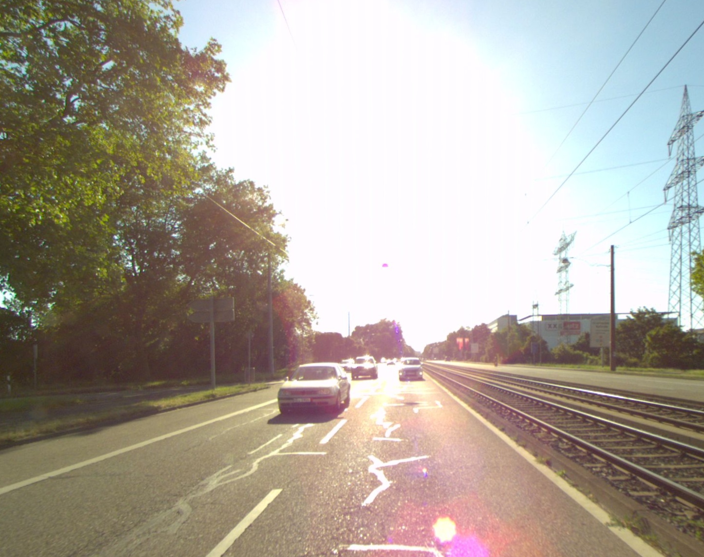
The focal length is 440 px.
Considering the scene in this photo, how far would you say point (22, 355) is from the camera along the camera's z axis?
135 feet

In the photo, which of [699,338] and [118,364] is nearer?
[118,364]

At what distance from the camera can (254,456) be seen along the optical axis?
7.62 m

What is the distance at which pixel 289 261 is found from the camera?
152ft

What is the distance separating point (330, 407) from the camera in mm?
12024

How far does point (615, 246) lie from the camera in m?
40.3

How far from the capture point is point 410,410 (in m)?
12.5

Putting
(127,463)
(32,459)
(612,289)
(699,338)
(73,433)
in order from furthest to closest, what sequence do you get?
(699,338) → (612,289) → (73,433) → (32,459) → (127,463)

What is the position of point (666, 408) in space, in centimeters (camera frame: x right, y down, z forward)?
(904, 363, 1130)

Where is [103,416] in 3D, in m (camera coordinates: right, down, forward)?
(-6.91, 3.97, 12.92)

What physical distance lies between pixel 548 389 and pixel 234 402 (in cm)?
1451

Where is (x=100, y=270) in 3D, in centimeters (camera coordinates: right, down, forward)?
(-733, -7, 1445)

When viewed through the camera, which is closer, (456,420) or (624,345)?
(456,420)

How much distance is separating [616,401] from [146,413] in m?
15.4

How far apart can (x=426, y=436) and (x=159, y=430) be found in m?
6.77

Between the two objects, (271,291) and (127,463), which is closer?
(127,463)

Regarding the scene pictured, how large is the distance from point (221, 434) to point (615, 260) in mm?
41055

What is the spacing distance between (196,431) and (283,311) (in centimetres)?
3420

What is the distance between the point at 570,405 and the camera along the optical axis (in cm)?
1247

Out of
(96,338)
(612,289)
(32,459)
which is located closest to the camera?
(32,459)

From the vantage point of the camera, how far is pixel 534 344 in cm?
7363

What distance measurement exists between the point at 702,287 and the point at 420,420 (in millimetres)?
27327

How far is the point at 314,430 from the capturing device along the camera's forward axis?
32.9 ft
